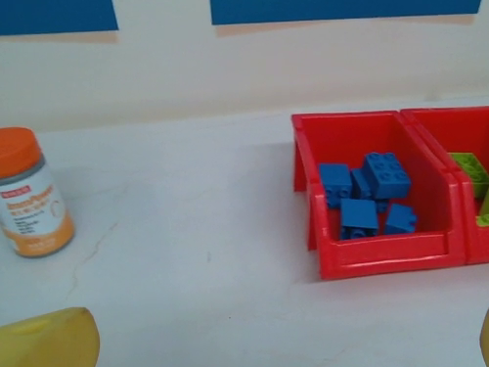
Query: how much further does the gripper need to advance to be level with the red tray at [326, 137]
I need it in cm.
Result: about 32.7 centimetres
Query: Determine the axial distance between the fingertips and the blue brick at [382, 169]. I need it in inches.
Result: about 10.8 inches
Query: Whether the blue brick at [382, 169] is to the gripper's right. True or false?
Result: true
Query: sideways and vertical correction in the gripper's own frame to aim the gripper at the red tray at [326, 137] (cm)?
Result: right 4.3 centimetres and down 6.3 centimetres
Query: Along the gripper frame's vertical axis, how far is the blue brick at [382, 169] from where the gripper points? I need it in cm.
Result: down 7.8 centimetres
